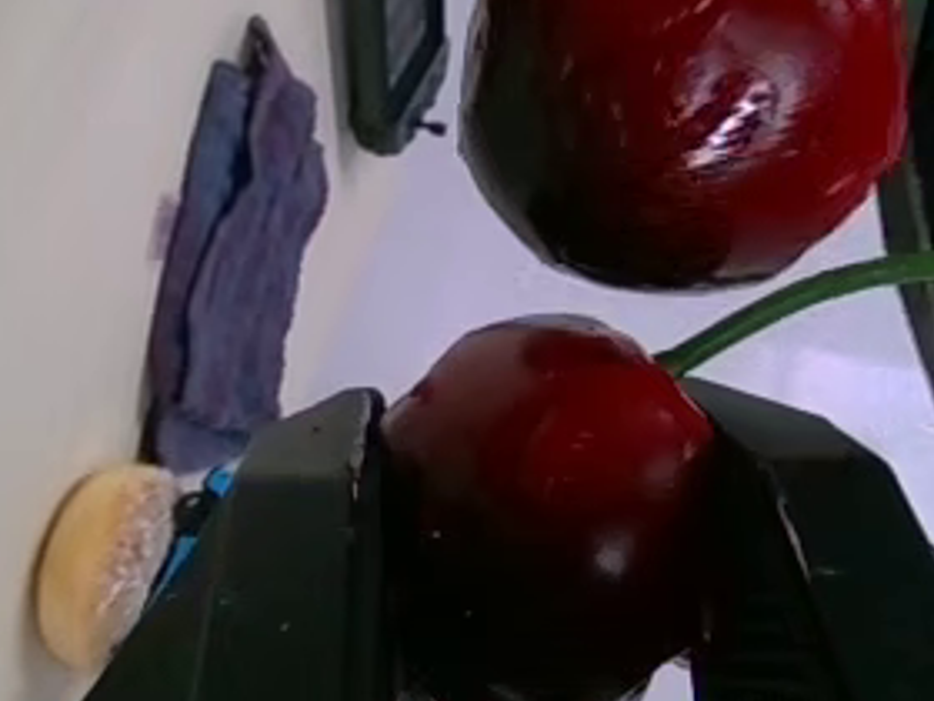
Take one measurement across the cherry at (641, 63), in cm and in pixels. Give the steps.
Actual span ≈ 3.0 cm
Endpoints: (468, 63), (902, 63)
Apparent span = 902 − 468 = 434 px
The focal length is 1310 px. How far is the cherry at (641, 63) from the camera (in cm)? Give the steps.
Distance from the camera = focal length × actual span ÷ apparent span = 1310 × 3.0 ÷ 434 = 9.1 cm
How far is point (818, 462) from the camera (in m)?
0.081
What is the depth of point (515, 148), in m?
0.092
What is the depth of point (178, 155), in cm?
49.6
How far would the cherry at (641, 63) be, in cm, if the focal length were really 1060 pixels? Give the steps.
Distance from the camera = focal length × actual span ÷ apparent span = 1060 × 3.0 ÷ 434 = 7.3 cm
